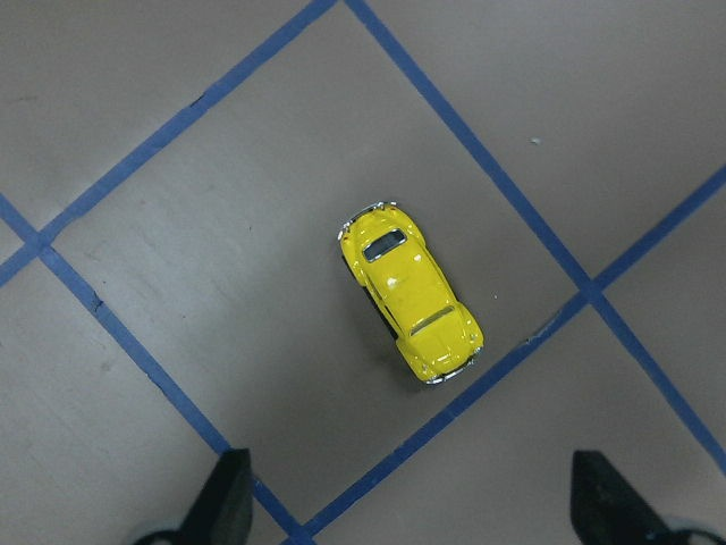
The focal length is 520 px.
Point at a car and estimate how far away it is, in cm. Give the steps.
Pixel: (437, 334)
Edges: (361, 212), (459, 371)
Size in pixels = √((459 - 361)² + (371 - 212)²) = 187 px
Physical size ≈ 11.0 cm
Depth = focal length · physical size / size in pixels = 520 · 11.0 / 187 = 30.6 cm
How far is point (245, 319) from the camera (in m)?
0.307
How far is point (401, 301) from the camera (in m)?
0.299
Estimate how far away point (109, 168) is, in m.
0.297
